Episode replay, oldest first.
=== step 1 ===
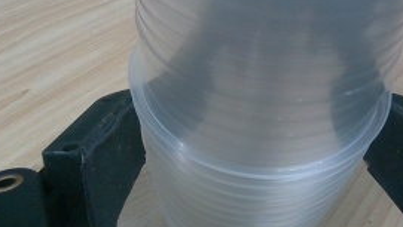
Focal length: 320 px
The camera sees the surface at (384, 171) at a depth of 0.090 m.
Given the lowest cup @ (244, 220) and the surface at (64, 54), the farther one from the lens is the surface at (64, 54).
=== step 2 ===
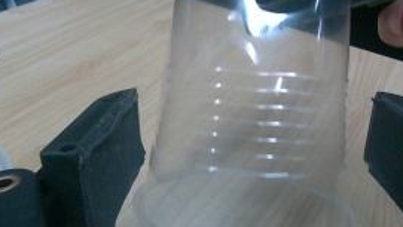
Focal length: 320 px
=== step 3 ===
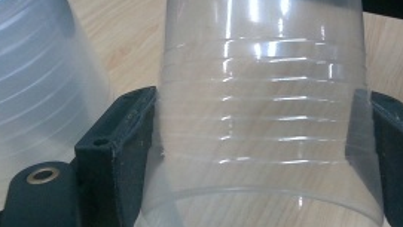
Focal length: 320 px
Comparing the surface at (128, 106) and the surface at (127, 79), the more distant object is the surface at (127, 79).
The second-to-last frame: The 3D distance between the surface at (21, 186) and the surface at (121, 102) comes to 0.041 m.
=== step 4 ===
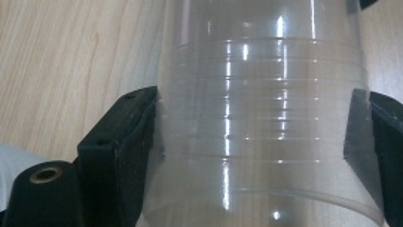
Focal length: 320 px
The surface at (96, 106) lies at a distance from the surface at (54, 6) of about 0.097 m.
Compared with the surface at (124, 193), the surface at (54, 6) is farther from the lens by 0.171 m.
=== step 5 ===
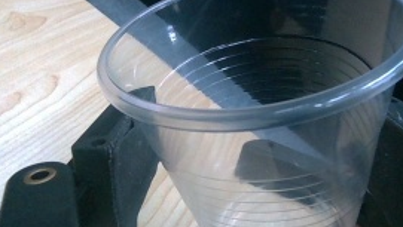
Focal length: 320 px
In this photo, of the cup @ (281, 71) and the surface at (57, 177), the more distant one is the cup @ (281, 71).
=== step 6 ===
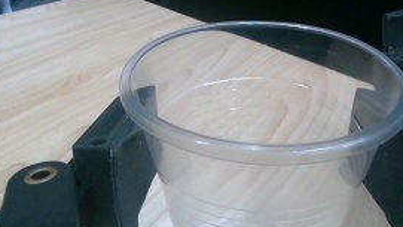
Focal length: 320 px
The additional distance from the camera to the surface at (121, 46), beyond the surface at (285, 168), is 0.293 m.
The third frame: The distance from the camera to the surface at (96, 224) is 0.077 m.
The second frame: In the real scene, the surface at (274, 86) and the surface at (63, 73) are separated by 0.277 m, point to point.
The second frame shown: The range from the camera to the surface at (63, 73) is 0.305 m.
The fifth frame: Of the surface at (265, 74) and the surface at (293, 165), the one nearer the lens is the surface at (293, 165).
